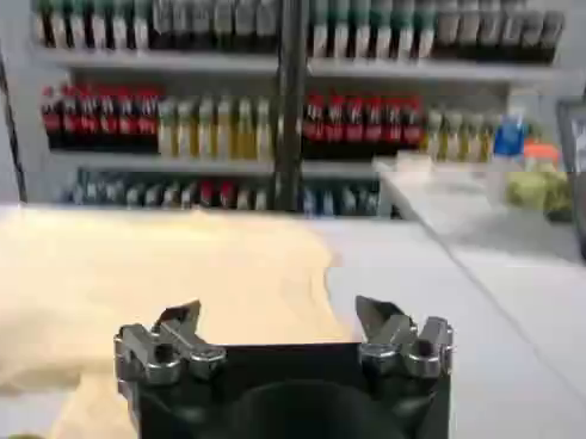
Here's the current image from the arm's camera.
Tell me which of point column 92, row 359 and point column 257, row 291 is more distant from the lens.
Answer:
point column 257, row 291
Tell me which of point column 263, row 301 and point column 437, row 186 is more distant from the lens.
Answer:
point column 437, row 186
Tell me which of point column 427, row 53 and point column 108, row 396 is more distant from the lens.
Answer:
point column 427, row 53
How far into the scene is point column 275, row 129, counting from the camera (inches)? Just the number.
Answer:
55.7
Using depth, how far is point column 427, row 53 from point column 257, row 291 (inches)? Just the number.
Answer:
49.1
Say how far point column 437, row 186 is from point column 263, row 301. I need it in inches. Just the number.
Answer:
18.8
